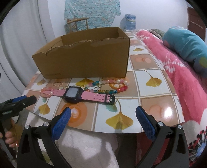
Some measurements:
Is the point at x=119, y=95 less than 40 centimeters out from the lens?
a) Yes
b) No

a)

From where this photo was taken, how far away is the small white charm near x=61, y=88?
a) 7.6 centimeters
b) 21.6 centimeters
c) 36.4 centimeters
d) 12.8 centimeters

b)

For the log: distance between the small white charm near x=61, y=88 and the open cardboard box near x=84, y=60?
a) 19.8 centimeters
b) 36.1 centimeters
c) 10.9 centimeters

c)

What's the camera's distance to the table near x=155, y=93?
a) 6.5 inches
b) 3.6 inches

a)

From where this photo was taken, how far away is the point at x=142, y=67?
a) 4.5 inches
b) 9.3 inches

b)

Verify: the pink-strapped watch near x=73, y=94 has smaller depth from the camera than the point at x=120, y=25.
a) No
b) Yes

b)

